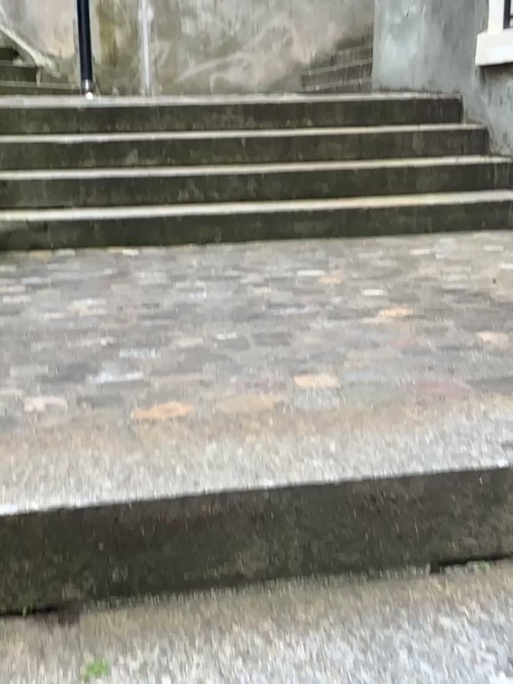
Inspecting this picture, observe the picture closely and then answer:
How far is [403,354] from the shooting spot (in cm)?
231

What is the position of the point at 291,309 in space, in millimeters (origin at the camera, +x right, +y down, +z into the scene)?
(103, -96, 2846)

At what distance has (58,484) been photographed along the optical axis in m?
1.50

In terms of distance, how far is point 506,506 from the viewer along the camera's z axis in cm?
157

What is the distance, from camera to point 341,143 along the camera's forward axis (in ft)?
16.4

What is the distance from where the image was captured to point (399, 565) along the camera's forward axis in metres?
1.55

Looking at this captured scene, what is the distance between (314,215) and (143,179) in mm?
825

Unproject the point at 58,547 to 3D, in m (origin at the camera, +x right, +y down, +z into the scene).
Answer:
(-0.29, 0.30, 1.39)

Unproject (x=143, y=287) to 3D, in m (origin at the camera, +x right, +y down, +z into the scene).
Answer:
(-0.38, -0.19, 3.24)

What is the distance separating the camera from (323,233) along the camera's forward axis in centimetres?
431

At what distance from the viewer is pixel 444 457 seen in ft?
5.24

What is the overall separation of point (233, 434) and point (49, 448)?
0.33 m

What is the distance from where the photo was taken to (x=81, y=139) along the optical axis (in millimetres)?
4715

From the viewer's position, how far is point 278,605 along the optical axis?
1.46 metres

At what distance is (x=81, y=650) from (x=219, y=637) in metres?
0.20
